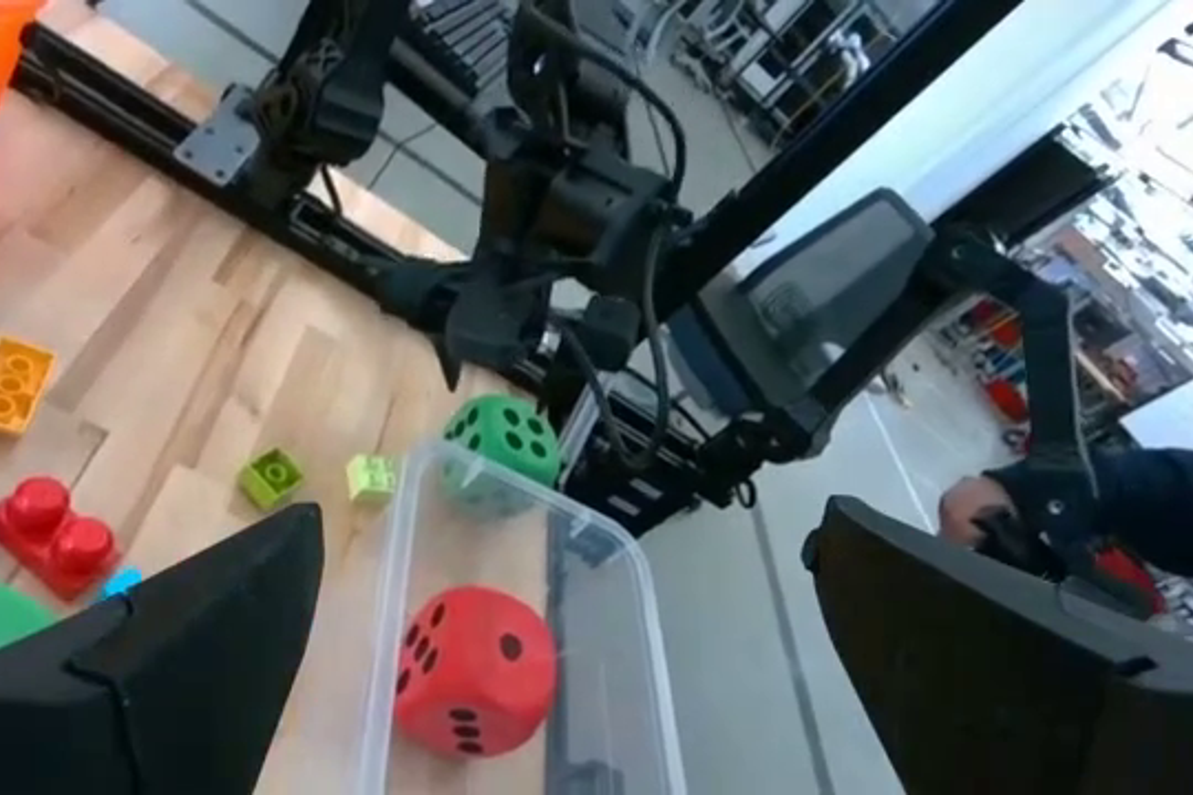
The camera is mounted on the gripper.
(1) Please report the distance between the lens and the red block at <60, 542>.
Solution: about 37.0 centimetres
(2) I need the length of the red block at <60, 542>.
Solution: about 6.1 centimetres
